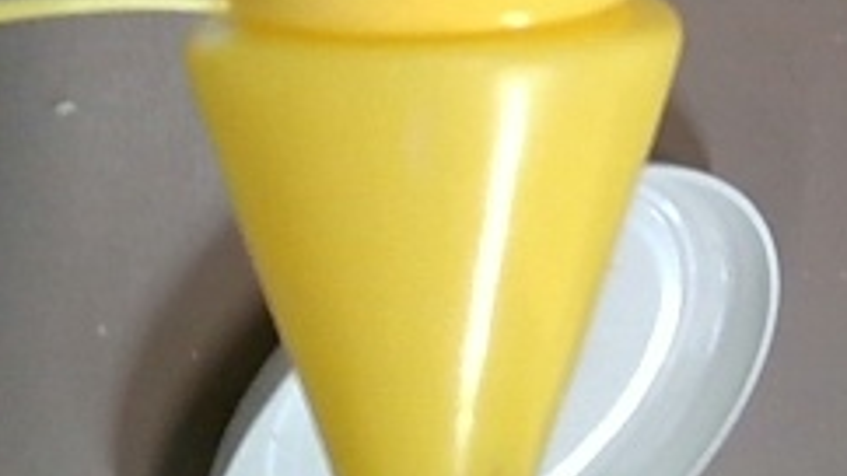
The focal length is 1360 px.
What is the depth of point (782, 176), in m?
0.457
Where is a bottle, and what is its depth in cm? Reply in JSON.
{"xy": [435, 71], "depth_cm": 11.0}
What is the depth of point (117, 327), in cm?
32.8
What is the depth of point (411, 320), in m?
0.116
